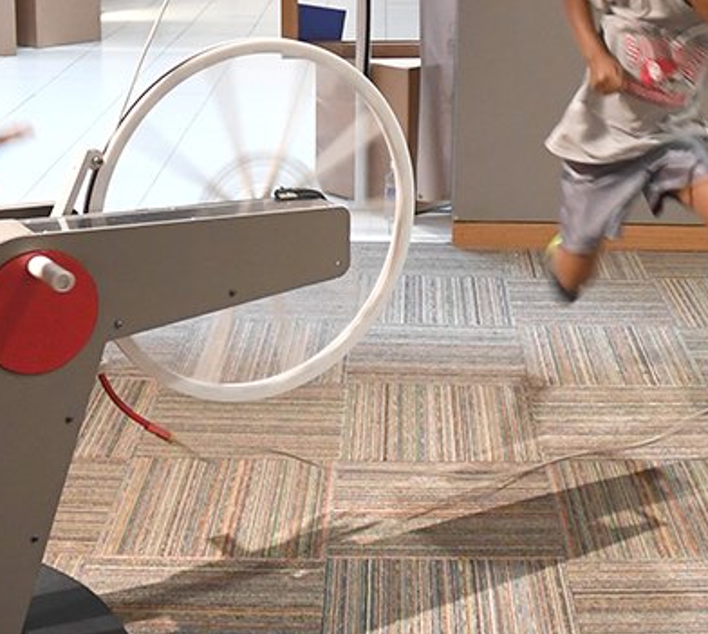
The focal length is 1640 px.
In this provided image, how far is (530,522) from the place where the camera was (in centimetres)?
321

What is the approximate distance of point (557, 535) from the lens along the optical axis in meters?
3.16

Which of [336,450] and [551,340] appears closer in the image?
[336,450]

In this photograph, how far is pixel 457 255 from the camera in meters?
5.07

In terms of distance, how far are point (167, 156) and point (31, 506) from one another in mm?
958

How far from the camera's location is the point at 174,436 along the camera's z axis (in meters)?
3.61

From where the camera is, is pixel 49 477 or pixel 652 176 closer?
pixel 49 477

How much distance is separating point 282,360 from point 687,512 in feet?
2.83

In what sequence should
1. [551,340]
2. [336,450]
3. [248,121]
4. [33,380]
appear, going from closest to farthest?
[33,380], [248,121], [336,450], [551,340]

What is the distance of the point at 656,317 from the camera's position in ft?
14.7

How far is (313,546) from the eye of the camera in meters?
3.09

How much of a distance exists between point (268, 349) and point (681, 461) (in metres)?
0.97

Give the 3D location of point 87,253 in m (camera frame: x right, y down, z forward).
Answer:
(-0.38, -0.09, 2.36)

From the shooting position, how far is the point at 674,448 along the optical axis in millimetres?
3565

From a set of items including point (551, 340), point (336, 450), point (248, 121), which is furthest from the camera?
point (551, 340)

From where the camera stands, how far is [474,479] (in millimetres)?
3408

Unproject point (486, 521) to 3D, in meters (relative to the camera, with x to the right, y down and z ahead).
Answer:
(0.26, 0.40, 3.21)

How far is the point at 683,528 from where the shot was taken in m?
3.17

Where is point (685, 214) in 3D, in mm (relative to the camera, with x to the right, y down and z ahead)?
(1047, -324, 5118)

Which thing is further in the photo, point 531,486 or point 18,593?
point 531,486

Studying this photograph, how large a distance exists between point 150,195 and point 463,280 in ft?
4.31

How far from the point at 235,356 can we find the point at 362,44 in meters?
1.78

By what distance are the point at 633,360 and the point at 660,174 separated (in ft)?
3.21
